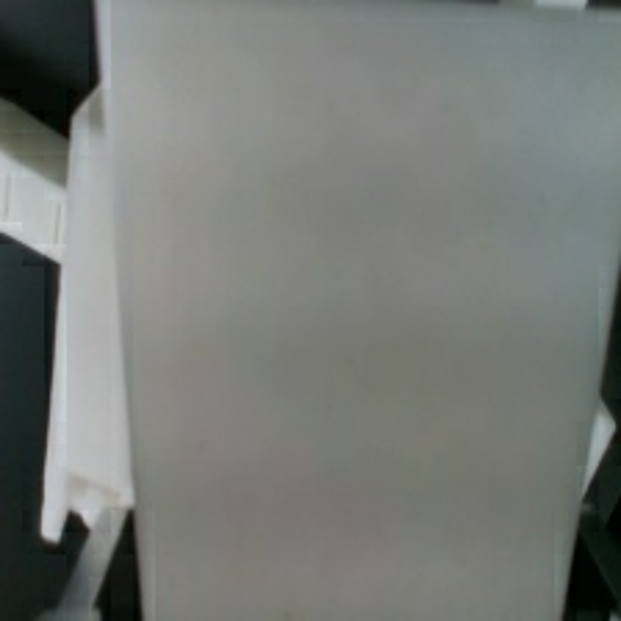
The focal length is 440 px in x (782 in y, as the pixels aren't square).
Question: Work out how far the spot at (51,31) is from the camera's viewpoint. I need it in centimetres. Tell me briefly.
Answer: Roughly 19.6 cm from the viewpoint.

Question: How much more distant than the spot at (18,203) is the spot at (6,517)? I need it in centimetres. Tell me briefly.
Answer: Roughly 7.2 cm.

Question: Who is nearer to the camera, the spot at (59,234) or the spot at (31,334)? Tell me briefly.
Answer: The nearer one is the spot at (59,234).

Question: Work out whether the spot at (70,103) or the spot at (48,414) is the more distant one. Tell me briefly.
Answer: I'd go with the spot at (48,414).

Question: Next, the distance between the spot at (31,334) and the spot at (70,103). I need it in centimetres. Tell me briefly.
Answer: My estimate is 7.5 cm.

